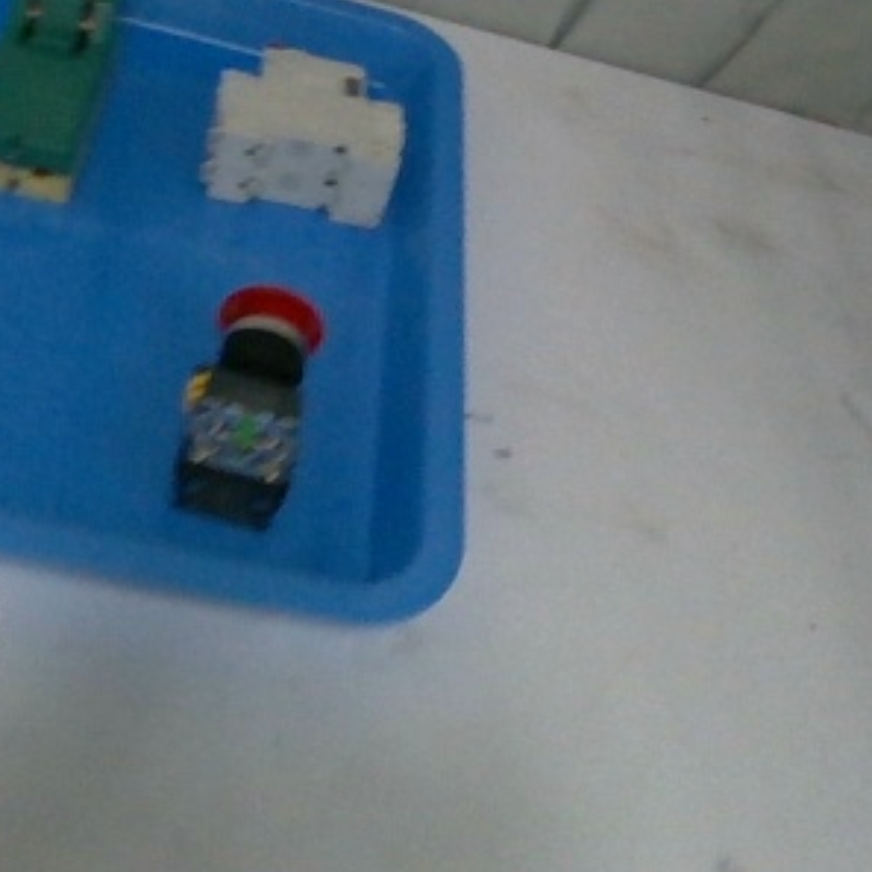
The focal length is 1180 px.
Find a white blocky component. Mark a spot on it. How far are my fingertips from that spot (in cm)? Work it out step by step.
Where the fingertips would meet: pixel (439, 560), depth ≈ 10.2 cm
White blocky component: pixel (300, 136), depth ≈ 46.9 cm
Forward = object depth − fingertip depth = 46.9 − 10.2 = 36.7 cm
Right of the fingertips ≈ -2.3 cm
Down from the fingertips ≈ -9.2 cm
Total distance = √(forward² + right² + down²) = √(36.7² + (-2.3)² + (-9.2)²) = 37.9 cm
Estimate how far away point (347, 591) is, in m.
0.339
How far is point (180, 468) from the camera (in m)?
0.364
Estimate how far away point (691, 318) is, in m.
0.514
